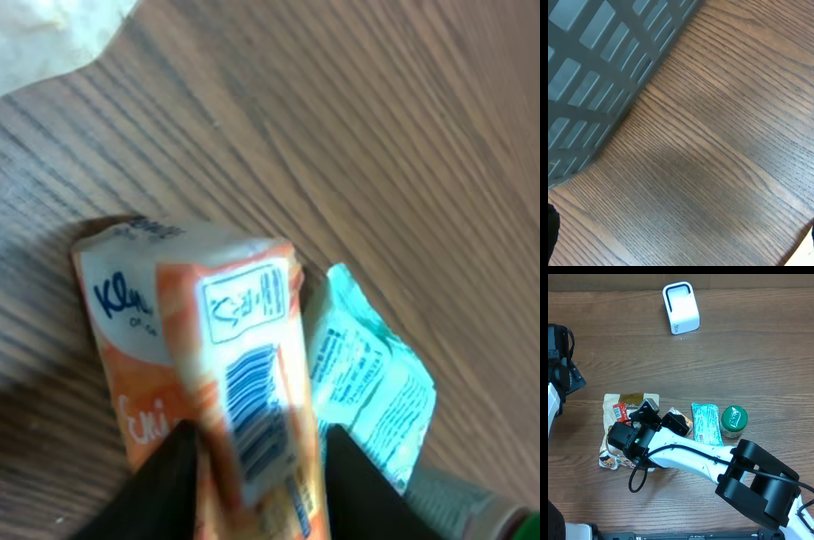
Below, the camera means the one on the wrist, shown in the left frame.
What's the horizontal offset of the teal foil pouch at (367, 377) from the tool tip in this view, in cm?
right: 3.3 centimetres
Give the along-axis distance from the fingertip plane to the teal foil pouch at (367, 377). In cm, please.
5.7 centimetres
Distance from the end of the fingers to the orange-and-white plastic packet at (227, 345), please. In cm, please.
2.5 centimetres
